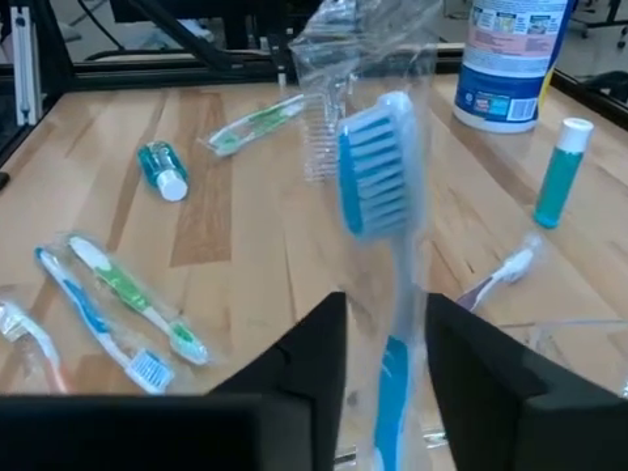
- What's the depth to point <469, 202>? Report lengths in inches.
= 15.5
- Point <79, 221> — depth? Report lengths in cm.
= 38.3
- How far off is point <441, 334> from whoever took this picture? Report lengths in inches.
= 3.4
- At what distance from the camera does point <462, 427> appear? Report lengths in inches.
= 3.1
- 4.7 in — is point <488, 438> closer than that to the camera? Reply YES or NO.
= YES
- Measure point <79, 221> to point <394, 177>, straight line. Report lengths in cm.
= 36.8
